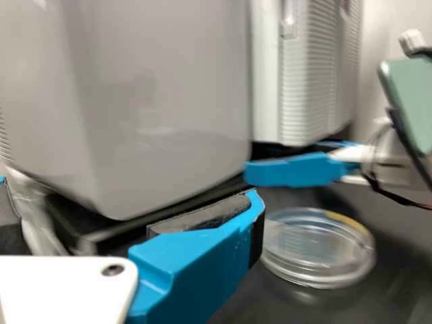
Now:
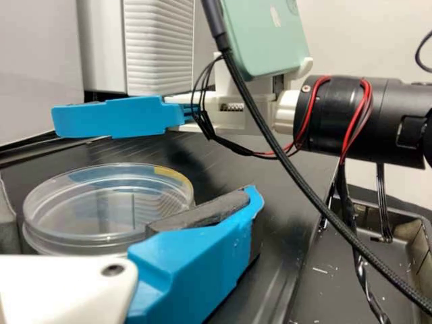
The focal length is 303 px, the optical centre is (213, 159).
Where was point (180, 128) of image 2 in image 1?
[343, 181]
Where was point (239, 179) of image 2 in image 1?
[400, 227]
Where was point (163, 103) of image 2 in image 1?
[330, 161]
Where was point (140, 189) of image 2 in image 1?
[319, 229]
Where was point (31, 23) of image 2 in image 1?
[224, 100]
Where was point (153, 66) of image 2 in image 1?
[304, 121]
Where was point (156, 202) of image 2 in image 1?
[335, 241]
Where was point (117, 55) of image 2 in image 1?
[274, 114]
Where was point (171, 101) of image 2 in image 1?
[337, 159]
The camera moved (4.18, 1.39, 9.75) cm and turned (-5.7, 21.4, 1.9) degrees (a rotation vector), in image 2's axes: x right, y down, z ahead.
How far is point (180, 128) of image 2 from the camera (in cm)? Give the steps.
Same point in image 1: (343, 181)
Lens distortion: small
Without the rotation = (343, 181) rotated by (5.7, -21.4, -1.9) degrees = (223, 148)
Shift in x = 223 - 180 = 43 px
Pixels from centre = 223 - 213 = 10 px
Depth = (focal length · move right - pixels from centre · move ahead) / shift = (303 · 4.18 - 10 · 9.75) / 43 = (1266.54 - 97.5) / 43 = 1169.04 / 43 = 27.2 cm
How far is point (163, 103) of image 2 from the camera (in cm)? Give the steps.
Same point in image 1: (330, 161)
Lens distortion: small
Without the rotation = (330, 161) rotated by (5.7, -21.4, -1.9) degrees = (211, 129)
Shift in x = 211 - 163 = 48 px
Pixels from centre = 211 - 213 = -2 px
Depth = (focal length · move right - pixels from centre · move ahead) / shift = (303 · 4.18 - (-2) · 9.75) / 48 = (1266.54 - (-19.5)) / 48 = 1286.04 / 48 = 26.8 cm
